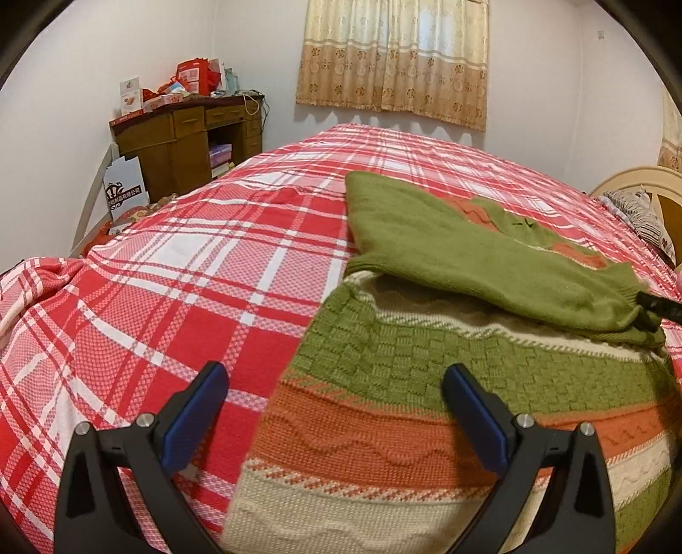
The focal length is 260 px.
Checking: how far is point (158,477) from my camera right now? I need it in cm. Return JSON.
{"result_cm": 4.1}
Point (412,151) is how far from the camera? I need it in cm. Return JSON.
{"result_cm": 59.2}
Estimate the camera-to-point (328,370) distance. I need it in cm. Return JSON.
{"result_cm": 9.7}
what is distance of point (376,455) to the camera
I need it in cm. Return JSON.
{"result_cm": 7.7}
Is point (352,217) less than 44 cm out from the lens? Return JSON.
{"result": true}
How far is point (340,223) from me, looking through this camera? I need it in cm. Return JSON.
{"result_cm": 20.0}
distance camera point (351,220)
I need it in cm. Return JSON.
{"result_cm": 17.4}
